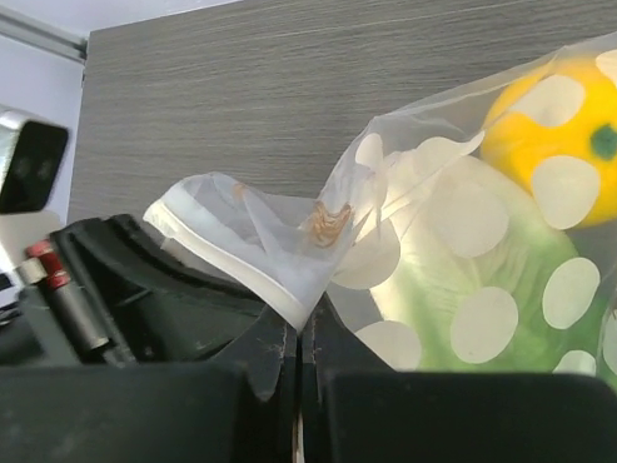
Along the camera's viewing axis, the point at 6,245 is 18.9 cm out.
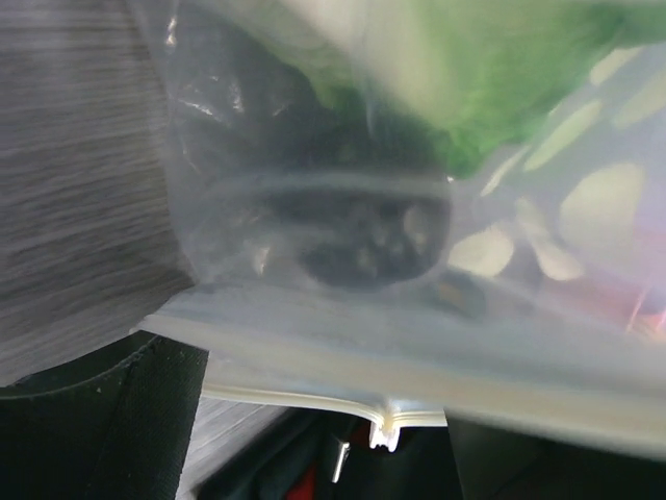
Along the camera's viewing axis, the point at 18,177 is 10.5 cm out.
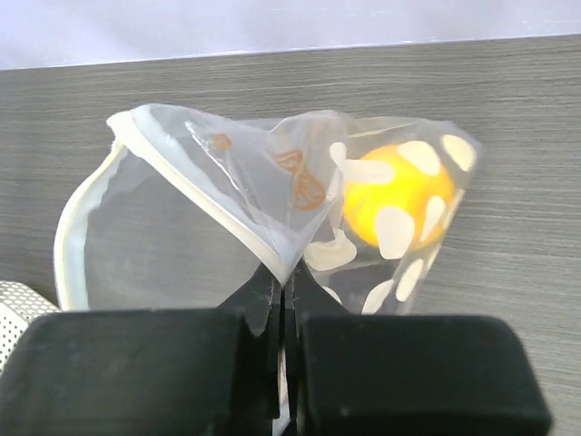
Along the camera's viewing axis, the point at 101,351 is 3.2 cm out.
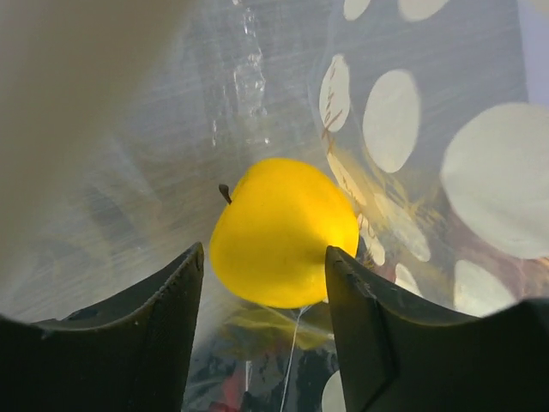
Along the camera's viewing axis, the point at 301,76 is 28.5 cm out.
